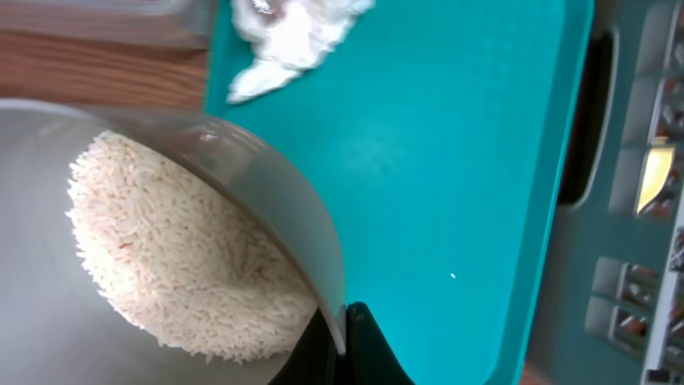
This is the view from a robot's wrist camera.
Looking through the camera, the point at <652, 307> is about 225 millimetres away.
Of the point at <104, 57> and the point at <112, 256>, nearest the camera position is the point at <112, 256>.
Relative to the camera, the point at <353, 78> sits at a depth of 288 millimetres.
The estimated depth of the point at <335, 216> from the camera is 294 millimetres.
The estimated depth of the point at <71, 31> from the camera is 251 millimetres.
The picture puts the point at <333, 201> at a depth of 293 millimetres.
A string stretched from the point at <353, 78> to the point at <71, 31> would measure 212 millimetres.
